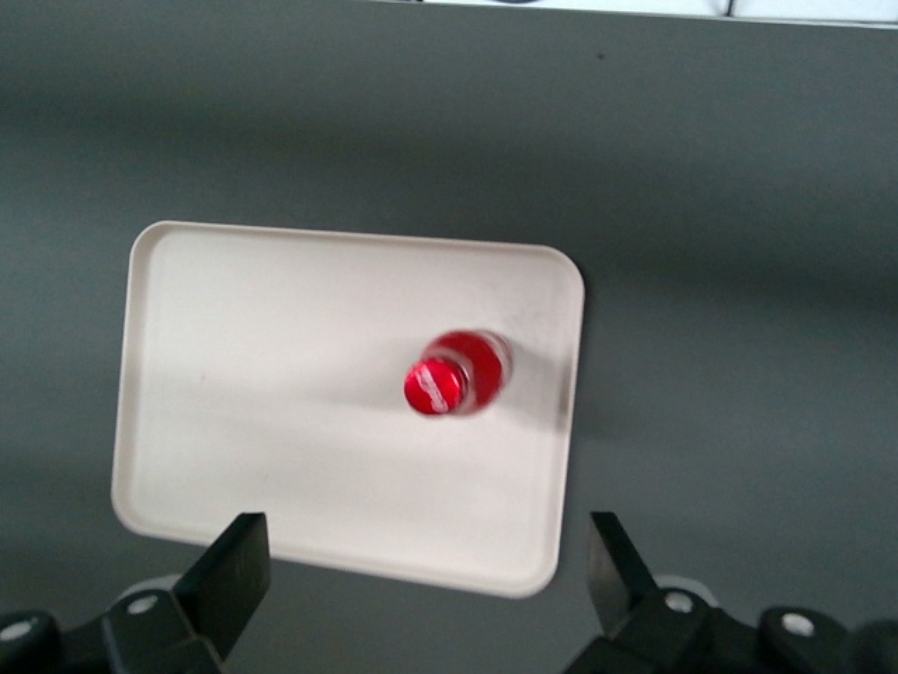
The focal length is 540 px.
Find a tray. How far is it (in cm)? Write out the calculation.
Pixel: (282, 381)
Edge pixels: (120, 383), (570, 425)
Apparent size = sqrt((570 - 120)**2 + (425 - 383)**2) = 452 px
Actual size ~ 38.0 cm
Depth = focal length * actual size / apparent size = 540 * 38.0 / 452 = 45.4 cm
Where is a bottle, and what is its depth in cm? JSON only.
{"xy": [452, 377], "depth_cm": 29.6}
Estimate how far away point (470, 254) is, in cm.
42.2
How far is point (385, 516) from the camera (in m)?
0.433
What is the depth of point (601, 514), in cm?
12.9
